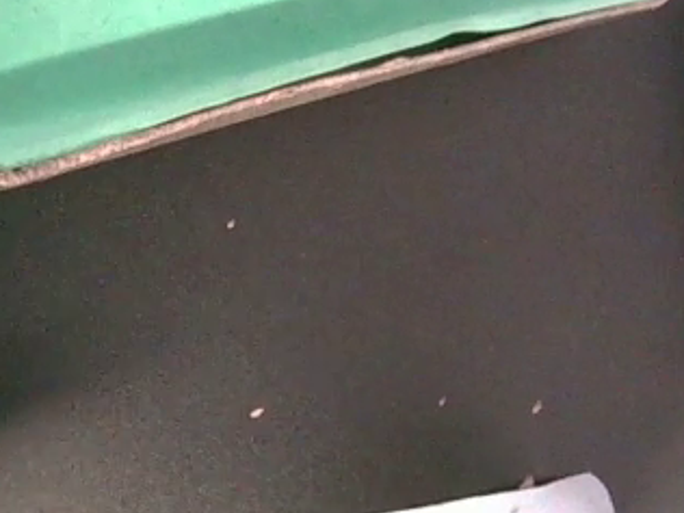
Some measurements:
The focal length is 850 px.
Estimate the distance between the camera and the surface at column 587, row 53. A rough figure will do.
0.21 m
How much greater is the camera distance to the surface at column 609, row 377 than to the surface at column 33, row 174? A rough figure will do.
0.12 m
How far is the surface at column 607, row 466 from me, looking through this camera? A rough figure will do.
0.22 m
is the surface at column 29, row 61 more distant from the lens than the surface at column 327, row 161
no
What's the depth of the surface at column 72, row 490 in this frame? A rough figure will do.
0.12 m
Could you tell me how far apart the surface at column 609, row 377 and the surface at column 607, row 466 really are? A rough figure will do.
0.02 m
